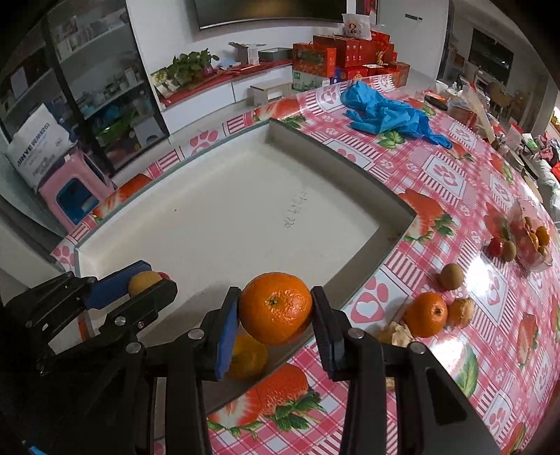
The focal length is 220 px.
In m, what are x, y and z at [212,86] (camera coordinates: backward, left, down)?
(-1.164, 0.422, -1.053)

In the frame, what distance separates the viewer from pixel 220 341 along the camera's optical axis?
0.075 metres

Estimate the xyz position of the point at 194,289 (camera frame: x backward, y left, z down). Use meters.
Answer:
(-0.172, 0.068, 0.043)

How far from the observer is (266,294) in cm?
9.9

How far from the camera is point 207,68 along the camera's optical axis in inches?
44.94

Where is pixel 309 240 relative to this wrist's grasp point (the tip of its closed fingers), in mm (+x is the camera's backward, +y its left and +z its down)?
(-61, -30, -35)

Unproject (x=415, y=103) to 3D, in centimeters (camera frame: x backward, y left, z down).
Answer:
(-36.8, -35.3, -33.7)

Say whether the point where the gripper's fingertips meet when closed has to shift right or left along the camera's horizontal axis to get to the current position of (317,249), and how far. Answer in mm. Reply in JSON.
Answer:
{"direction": "right", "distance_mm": 36}

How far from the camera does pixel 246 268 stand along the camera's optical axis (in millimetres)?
180

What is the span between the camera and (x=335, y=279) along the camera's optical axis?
0.171 meters

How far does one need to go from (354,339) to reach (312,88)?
1971mm

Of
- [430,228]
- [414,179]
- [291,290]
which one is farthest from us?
[414,179]

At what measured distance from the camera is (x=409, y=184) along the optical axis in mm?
227

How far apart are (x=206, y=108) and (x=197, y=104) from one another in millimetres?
85

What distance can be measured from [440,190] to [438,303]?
0.179 m

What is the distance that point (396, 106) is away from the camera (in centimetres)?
28.5

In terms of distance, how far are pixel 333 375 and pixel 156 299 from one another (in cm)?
10.9

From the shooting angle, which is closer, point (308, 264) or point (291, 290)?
point (291, 290)

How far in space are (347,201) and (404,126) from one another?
0.219m

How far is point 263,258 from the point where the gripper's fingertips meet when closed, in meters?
0.060

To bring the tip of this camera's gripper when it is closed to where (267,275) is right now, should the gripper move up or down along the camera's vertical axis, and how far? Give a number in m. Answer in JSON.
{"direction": "up", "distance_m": 0.018}

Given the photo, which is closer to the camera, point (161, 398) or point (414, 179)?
point (161, 398)

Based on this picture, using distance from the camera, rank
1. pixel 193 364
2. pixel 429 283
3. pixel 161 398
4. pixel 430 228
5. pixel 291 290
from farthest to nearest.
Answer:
pixel 430 228 > pixel 429 283 > pixel 161 398 > pixel 291 290 > pixel 193 364

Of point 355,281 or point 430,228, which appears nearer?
point 355,281

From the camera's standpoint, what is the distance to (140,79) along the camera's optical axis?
820 millimetres

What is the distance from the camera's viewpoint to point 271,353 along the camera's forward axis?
13.8 cm

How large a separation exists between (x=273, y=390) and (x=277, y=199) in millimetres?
175
